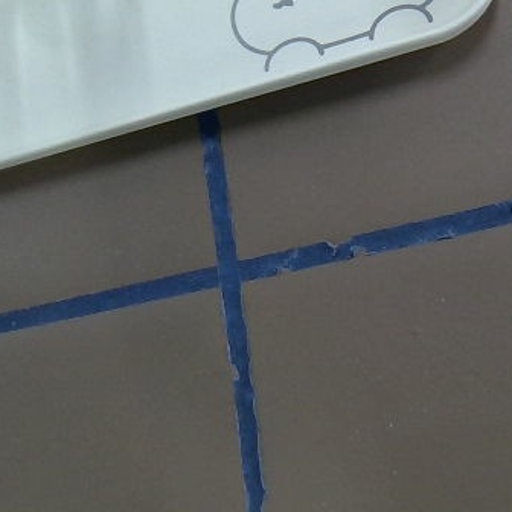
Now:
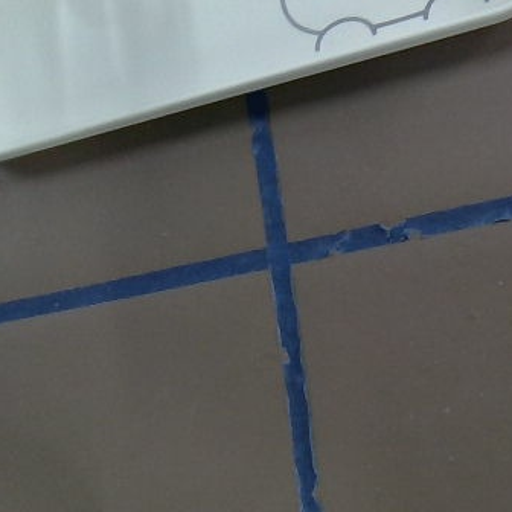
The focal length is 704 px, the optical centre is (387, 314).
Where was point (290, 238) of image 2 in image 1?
[240, 256]
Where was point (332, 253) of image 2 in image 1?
[281, 271]
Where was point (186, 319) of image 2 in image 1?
[139, 336]
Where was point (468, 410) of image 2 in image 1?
[412, 426]
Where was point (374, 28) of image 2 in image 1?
[321, 48]
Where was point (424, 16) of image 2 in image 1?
[369, 36]
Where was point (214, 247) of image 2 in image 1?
[165, 265]
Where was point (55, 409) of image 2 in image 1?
[11, 426]
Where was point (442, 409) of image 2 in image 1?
[387, 424]
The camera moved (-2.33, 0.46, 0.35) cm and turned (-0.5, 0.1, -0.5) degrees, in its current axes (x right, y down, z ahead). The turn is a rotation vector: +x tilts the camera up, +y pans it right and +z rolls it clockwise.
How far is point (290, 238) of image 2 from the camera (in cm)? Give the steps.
Match in image 1: (240, 256)
Lens distortion: small
With the camera's turn undone = (240, 256) rotated by (0.5, -0.1, 0.5) degrees = (239, 248)
Disparity in x = 239 − 290 = -51 px
Pixels from centre = 239 − 387 = -148 px
Depth = (focal length × move right − pixels from centre × move ahead) ÷ disparity = (704 × (-2.33) − (-148) × 0.35) ÷ (-51) = (-1640.32 − (-51.8)) ÷ (-51) = -1588.52 ÷ (-51) = 31.1 cm
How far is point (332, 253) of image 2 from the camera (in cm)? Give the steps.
Match in image 1: (281, 271)
Lens distortion: small
With the camera's turn undone = (281, 271) rotated by (0.5, -0.1, 0.5) degrees = (280, 264)
Disparity in x = 280 − 332 = -52 px
Pixels from centre = 280 − 387 = -107 px
Depth = (focal length × move right − pixels from centre × move ahead) ÷ disparity = (704 × (-2.33) − (-107) × 0.35) ÷ (-52) = (-1640.32 − (-37.45)) ÷ (-52) = -1602.87 ÷ (-52) = 30.8 cm
